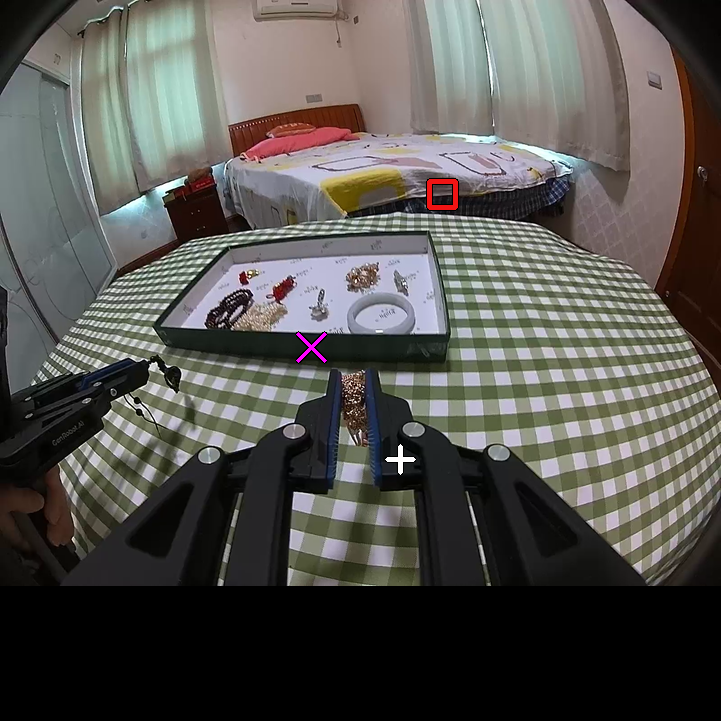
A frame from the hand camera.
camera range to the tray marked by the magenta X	23.9 cm
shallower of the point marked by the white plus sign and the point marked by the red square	The point marked by the white plus sign
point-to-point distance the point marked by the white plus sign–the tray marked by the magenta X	18.1 cm
